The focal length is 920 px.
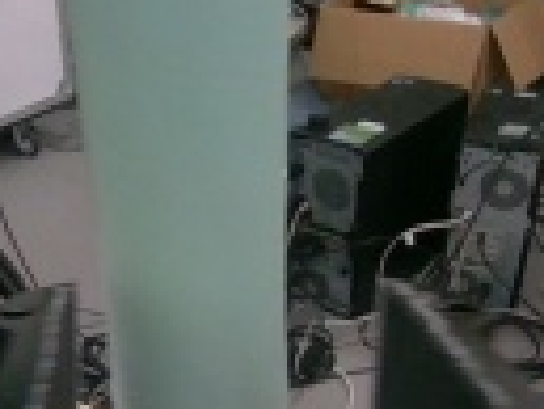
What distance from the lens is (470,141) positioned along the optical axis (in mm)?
1789

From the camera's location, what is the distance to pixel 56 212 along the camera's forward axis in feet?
7.82

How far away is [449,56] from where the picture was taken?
269.3cm

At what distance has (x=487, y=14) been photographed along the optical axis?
9.032 ft

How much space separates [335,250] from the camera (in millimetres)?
1852

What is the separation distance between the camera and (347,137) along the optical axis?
1.78 metres

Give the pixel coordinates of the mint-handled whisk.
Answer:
(170, 137)

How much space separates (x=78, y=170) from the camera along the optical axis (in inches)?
102.93

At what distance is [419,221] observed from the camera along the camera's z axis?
1.94 metres
